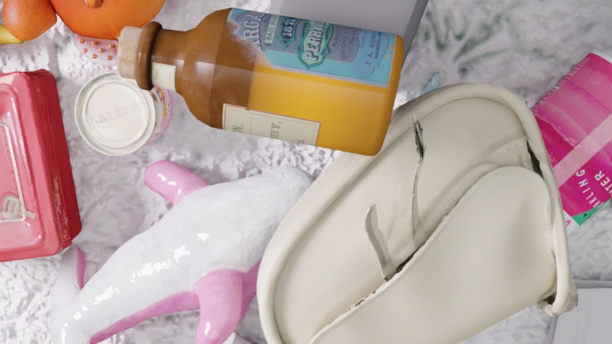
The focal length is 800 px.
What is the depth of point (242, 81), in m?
0.422
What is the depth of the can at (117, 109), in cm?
65.5
